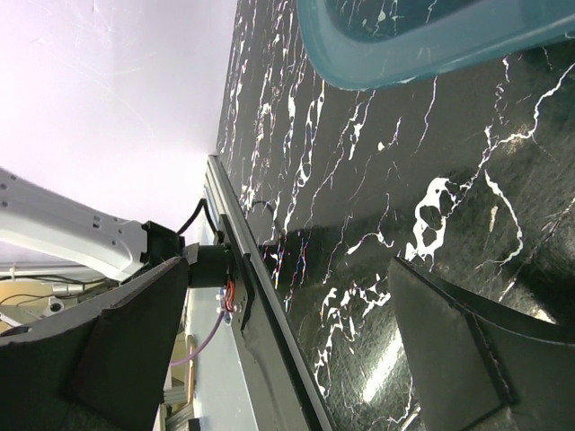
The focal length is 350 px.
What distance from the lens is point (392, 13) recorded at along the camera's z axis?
0.216 m

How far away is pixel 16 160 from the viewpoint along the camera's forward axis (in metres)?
0.638

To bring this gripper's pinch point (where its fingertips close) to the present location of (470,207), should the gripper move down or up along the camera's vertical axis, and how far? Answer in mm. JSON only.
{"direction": "up", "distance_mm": 25}

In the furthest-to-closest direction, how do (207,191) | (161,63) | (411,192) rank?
(207,191) → (161,63) → (411,192)

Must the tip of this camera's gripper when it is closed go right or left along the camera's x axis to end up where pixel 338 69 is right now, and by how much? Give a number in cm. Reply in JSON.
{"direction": "right", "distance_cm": 1.8}

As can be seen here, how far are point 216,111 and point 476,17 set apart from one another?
0.667 metres

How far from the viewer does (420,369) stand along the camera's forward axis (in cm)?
11.5

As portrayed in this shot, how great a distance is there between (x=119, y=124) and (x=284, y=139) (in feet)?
1.430

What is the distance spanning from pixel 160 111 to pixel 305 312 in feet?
1.718

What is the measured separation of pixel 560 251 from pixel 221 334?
21.61 inches

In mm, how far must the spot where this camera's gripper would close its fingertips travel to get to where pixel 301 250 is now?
178

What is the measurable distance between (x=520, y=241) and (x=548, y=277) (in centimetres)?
1.7

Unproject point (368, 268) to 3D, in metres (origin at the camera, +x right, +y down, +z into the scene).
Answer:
(0.051, 0.032, 0.233)

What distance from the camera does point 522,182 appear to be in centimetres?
14.1

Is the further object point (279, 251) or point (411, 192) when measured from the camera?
point (279, 251)

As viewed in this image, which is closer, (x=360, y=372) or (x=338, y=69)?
(x=338, y=69)

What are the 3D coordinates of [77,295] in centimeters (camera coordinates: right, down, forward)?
(-52.3, 18.8, 85.4)

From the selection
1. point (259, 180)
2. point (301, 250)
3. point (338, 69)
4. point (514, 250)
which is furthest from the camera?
point (259, 180)

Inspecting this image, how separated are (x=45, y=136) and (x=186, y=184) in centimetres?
26.7

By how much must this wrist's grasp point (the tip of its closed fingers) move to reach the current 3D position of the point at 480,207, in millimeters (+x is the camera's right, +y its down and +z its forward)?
(87, -25, 9)

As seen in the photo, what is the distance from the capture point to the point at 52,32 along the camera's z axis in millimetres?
551

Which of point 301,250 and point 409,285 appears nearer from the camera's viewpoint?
point 409,285

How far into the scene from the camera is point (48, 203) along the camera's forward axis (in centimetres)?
35.6

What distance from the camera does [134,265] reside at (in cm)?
42.6

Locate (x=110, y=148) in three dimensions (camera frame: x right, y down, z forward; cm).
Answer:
(-35.1, -13.7, 67.7)

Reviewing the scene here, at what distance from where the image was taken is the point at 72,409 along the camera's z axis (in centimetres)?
7.1

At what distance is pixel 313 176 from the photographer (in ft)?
1.015
